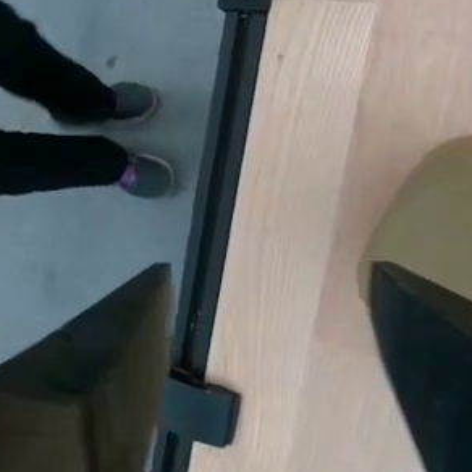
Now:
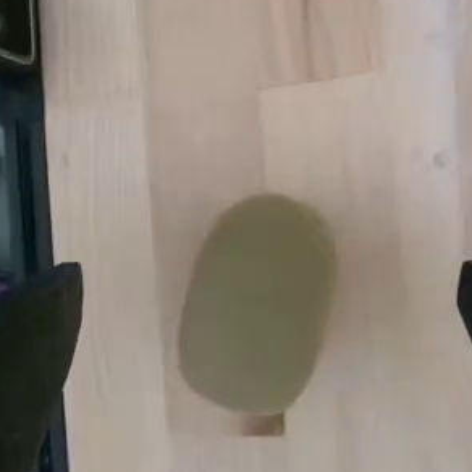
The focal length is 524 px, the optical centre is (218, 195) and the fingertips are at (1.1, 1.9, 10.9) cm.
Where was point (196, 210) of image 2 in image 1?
[400, 139]
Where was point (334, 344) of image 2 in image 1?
out of view
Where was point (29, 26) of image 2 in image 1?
out of view
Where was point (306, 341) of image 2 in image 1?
out of view
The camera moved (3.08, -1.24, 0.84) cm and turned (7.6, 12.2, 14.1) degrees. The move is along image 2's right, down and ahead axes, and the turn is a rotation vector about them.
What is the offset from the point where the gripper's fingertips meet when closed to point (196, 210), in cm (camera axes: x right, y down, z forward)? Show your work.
Same point in image 1: (400, 139)
Lens distortion: small
With the camera's turn undone = (400, 139) rotated by (-7.6, -12.2, -14.1) degrees = (272, 182)
Disparity in x = 272 − 196 = 76 px
Pixels from centre = 272 − 218 = 54 px
Depth = (focal length × move right − pixels from centre × move ahead) / disparity = (524 × 3.08 − 54 × 0.84) / 76 = (1613.92 − 45.36) / 76 = 1568.56 / 76 = 20.6 cm
Right of the camera = (x − centre x) × depth / focal length = (196 − 218) × 20.6 / 524 = -0.9 cm
Down from the camera = (y − centre y) × depth / focal length = (210 − 195) × 20.6 / 524 = 0.6 cm
From the fingertips = (right, down, depth) − fingertips = (-0.9, 0.6, 20.6) − (1.1, 1.9, 10.9) = (-2.0, -1.3, 9.7) cm
Between the fingers? no
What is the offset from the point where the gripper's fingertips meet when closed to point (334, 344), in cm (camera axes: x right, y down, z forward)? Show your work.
Same point in image 1: out of view, so can't triangulate
Depth by eye ≈ 19.1 cm
Right of the camera = (x − centre x) × depth / focal length = (334 − 218) × 19.1 / 524 = 4.2 cm
Down from the camera = (y − centre y) × depth / focal length = (344 − 195) × 19.1 / 524 = 5.4 cm
From the fingertips = (right, down, depth) − fingertips = (4.2, 5.4, 19.1) − (1.1, 1.9, 10.9) = (3.1, 3.5, 8.2) cm
Between the fingers? no
